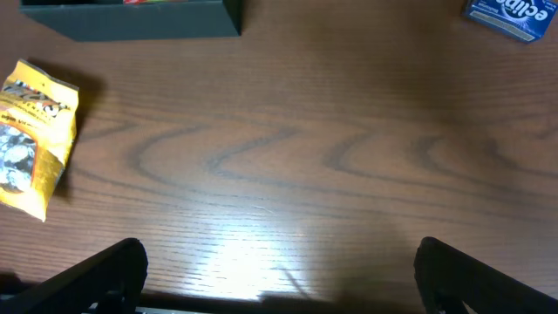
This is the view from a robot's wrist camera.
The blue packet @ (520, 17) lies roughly 35.6 cm from the fingertips.
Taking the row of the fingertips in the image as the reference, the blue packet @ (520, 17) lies above it.
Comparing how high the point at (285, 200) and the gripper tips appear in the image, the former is higher.
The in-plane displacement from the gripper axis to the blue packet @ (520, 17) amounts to 24.4 cm to the right and 8.0 cm up.
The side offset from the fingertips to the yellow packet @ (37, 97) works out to 26.6 cm to the left.
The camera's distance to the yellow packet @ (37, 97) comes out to 31.1 cm.
